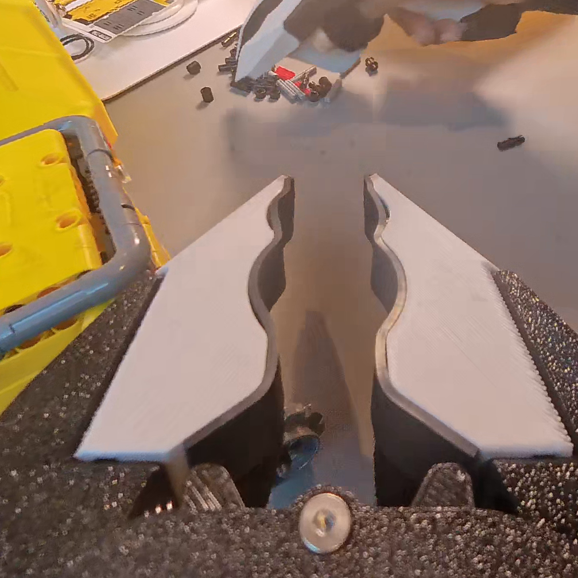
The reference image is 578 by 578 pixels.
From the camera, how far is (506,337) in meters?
0.079

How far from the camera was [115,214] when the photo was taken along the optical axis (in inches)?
4.99

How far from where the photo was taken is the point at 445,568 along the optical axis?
2.01 inches

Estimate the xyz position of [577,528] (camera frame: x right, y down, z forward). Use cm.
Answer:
(3.5, 2.8, 5.6)

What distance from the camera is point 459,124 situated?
0.272 meters

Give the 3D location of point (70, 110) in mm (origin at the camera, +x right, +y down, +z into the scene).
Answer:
(-120, -102, 261)

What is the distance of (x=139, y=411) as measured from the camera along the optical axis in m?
0.074

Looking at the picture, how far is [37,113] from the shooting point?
0.899ft

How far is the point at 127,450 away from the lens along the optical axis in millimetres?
69

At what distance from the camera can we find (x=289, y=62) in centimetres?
33.5

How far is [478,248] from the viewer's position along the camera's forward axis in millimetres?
224
